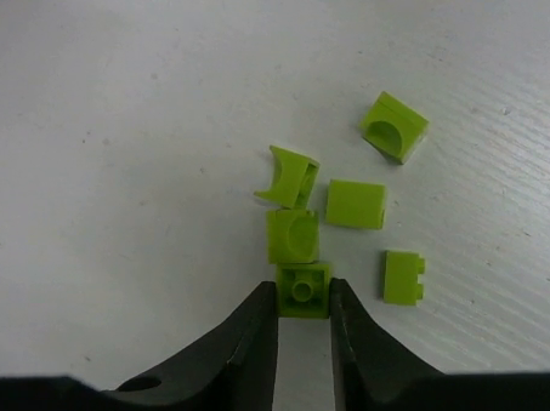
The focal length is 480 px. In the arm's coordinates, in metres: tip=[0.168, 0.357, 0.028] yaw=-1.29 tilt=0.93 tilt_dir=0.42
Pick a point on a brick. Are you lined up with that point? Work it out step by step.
Brick: at (302, 284)
Going straight down, the gripper lands at: (304, 290)
Offset right in the picture ≈ 0.001 m
Offset up in the picture ≈ 0.002 m
Picture right, in the arm's axes = (cos(yaw), sin(yaw)) = (cos(-1.29), sin(-1.29)) = (0.277, -0.961)
Picture up, in the arm's axes = (-sin(yaw), cos(yaw)) = (0.961, 0.277)
Move = offset right × picture right + offset up × picture up = 0.001 × (0.277, -0.961) + 0.002 × (0.961, 0.277) = (0.002, 0.000) m
Target = tip + move = (0.168, 0.357) + (0.002, 0.000) = (0.170, 0.357) m
Length of the move = √(0.002² + 0.000²) = 0.002 m
Lined up (within 0.02 m)? 0.002 < 0.02, so yes
